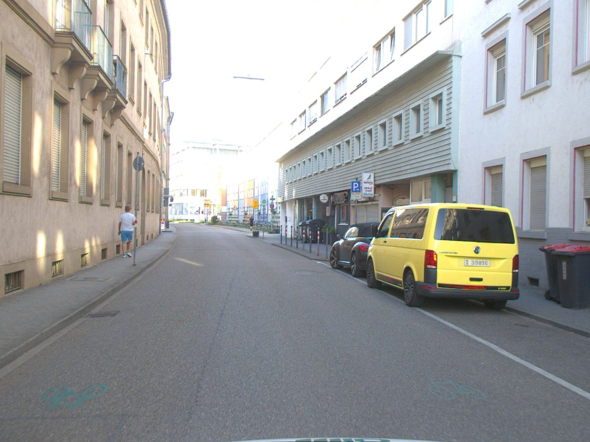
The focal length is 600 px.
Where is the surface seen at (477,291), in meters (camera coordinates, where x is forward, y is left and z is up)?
(10.29, -3.17, -1.17)

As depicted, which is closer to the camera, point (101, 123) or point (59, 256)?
point (59, 256)

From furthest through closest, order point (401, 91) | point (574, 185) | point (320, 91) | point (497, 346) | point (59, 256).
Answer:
point (320, 91)
point (401, 91)
point (59, 256)
point (574, 185)
point (497, 346)

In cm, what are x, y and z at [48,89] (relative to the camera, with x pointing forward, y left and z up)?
(1248, 511, 261)

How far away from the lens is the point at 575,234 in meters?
11.8

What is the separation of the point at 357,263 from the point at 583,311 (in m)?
7.03

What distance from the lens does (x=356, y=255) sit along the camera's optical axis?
1654 cm

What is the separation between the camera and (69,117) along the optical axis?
562 inches

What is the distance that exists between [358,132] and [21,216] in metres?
19.7

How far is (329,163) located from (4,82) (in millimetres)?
25366

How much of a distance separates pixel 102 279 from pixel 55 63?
15.2 feet

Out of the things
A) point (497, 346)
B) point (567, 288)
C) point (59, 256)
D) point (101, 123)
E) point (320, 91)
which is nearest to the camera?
point (497, 346)

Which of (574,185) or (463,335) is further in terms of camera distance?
(574,185)

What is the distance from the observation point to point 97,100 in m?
17.0

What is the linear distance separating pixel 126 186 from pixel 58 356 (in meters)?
17.5

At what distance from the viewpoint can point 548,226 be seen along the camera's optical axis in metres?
12.9

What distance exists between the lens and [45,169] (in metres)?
12.4

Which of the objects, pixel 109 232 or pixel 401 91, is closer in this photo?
pixel 109 232

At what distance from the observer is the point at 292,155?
4675cm

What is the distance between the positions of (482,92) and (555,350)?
1049 cm

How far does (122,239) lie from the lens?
20867mm

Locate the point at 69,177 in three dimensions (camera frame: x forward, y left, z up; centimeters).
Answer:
(1438, 538, 99)

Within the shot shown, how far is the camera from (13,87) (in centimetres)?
1106
